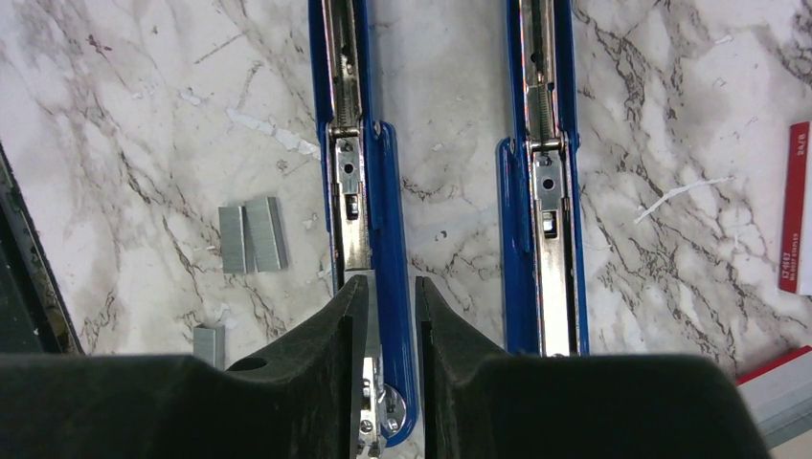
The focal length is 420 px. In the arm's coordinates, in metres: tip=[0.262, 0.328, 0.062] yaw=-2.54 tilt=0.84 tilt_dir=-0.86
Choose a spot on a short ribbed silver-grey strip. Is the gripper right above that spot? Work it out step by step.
Short ribbed silver-grey strip: pixel (263, 206)
Spot straight below the gripper: (408, 269)
Gap right in the image ≈ -0.068 m
Gap up in the image ≈ 0.030 m
Image right, in the arm's axes = (cos(yaw), sin(yaw)) = (cos(-2.54), sin(-2.54)) = (-0.824, -0.566)
Image up, in the arm's axes = (-sin(yaw), cos(yaw)) = (0.566, -0.824)
Move = gap right * image right + gap up * image up = -0.068 * (-0.824, -0.566) + 0.030 * (0.566, -0.824) = (0.073, 0.014) m
New position = tip + move = (0.262, 0.328) + (0.073, 0.014) = (0.335, 0.342) m
Length of the move = sqrt(0.073^2 + 0.014^2) = 0.074 m
Lined up (within 0.02 m)? 0.074 >= 0.02, so no
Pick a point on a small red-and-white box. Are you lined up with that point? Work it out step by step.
Small red-and-white box: pixel (790, 265)
Spot straight below the gripper: (408, 269)
Gap right in the image ≈ 0.157 m
Gap up in the image ≈ 0.003 m
Image right, in the arm's axes = (cos(yaw), sin(yaw)) = (cos(-2.54), sin(-2.54)) = (-0.824, -0.566)
Image up, in the arm's axes = (-sin(yaw), cos(yaw)) = (0.566, -0.824)
Move = gap right * image right + gap up * image up = 0.157 * (-0.824, -0.566) + 0.003 * (0.566, -0.824) = (-0.128, -0.091) m
New position = tip + move = (0.262, 0.328) + (-0.128, -0.091) = (0.134, 0.237) m
Length of the move = sqrt((-0.128)^2 + (-0.091)^2) = 0.157 m
Lined up (within 0.02 m)? 0.157 >= 0.02, so no
